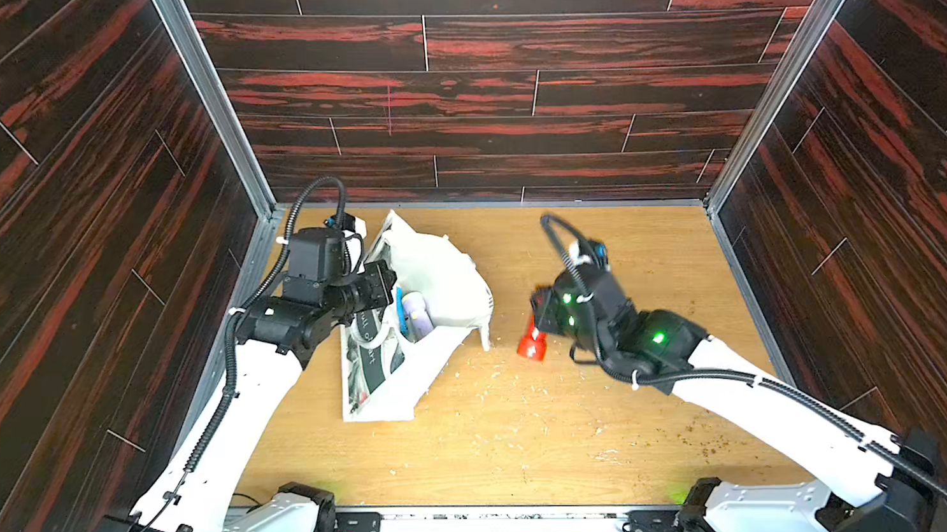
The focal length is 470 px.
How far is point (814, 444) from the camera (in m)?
0.427
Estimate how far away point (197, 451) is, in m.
0.417
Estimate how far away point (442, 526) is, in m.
0.780
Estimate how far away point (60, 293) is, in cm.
63.5
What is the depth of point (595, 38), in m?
0.896
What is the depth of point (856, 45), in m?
0.800
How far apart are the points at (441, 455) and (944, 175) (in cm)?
87.1
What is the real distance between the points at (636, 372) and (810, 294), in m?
0.618
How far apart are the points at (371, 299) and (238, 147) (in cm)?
64.6
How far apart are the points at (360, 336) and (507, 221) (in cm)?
53.1
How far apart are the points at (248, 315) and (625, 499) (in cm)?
66.9
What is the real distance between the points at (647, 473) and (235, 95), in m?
1.100
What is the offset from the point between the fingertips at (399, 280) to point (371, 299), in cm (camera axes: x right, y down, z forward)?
-2.4, 1.9, -10.5
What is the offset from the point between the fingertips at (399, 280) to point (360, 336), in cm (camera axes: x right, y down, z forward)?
-7.7, 10.2, 5.5
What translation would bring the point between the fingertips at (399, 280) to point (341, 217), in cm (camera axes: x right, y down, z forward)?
-6.4, -9.6, -11.7
